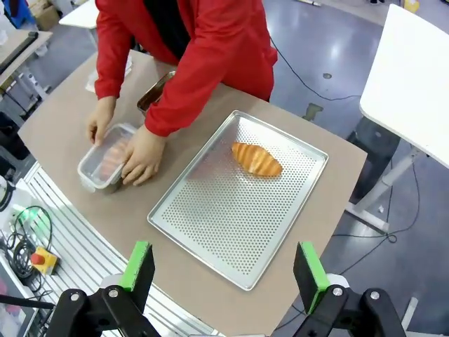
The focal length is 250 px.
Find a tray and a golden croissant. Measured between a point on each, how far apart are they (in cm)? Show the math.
Tray: at (231, 217), depth ≈ 60.5 cm
Golden croissant: at (255, 158), depth ≈ 62.1 cm
Difference across the image ≈ 15.3 cm
Depth difference = 62.1 − 60.5 = 1.6 cm
Straight-line distance = √(difference across the image² + depth difference²) = √(15.3² + 1.6²) = 15.4 cm
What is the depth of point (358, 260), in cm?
132.2
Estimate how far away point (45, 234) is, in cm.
76.3
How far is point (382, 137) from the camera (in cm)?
121.2
